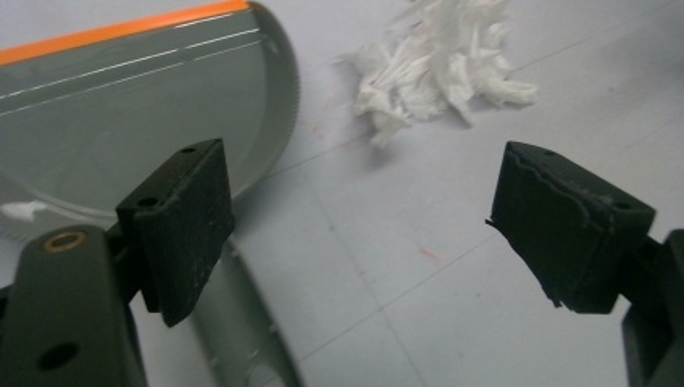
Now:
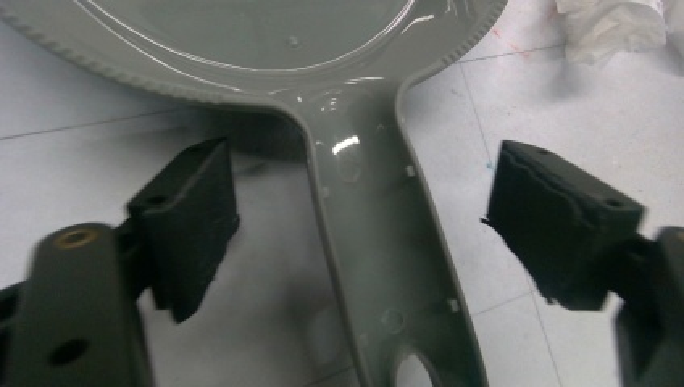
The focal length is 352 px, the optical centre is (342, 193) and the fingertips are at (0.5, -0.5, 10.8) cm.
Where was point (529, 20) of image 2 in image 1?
[345, 122]
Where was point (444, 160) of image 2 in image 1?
[297, 233]
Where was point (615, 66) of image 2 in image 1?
[415, 135]
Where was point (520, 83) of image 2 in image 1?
[345, 165]
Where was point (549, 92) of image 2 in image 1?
[368, 166]
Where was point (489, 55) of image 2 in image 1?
[319, 153]
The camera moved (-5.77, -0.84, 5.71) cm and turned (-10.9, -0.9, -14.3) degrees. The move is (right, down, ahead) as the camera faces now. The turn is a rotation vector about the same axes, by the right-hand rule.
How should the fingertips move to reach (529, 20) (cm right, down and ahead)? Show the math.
In image 1: (345, 122)
Lens distortion: small
Corrected for the turn = (345, 122) rotated by (10.9, 0.9, 14.3) degrees = (378, 53)
Parallax in x = 378 - 529 = -151 px
Pixels from centre = 378 - 342 = 36 px
Depth = (focal length * move right - pixels from centre * move ahead) / parallax = (352 * (-5.77) - 36 * 5.71) / (-151) = (-2031.04 - 205.56) / (-151) = -2236.6 / (-151) = 14.8 cm
Right of the camera: about 8.0 cm
Down from the camera: about -7.4 cm
From the fingertips = (right, down, depth) - fingertips = (8.0, -7.4, 14.8) - (0.5, -0.5, 10.8) = (7.5, -6.9, 4.0) cm
Is that point where the fingertips would close? no
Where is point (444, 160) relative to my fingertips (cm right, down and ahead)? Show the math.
In image 1: (297, 233)
Lens distortion: small
Corrected for the turn = (297, 233) rotated by (10.9, 0.9, 14.3) degrees = (302, 155)
Parallax in x = 302 - 444 = -142 px
Pixels from centre = 302 - 342 = -40 px
Depth = (focal length * move right - pixels from centre * move ahead) / parallax = (352 * (-5.77) - (-40) * 5.71) / (-142) = (-2031.04 - (-228.4)) / (-142) = -1802.64 / (-142) = 12.7 cm
Right of the camera = (x - centre x) * depth / focal length = (444 - 342) * 12.7 / 352 = 3.7 cm
Down from the camera = (y - centre y) * depth / focal length = (160 - 193) * 12.7 / 352 = -1.2 cm
From the fingertips = (right, down, depth) - fingertips = (3.7, -1.2, 12.7) - (0.5, -0.5, 10.8) = (3.2, -0.7, 1.9) cm
Is that point where the fingertips would close? no
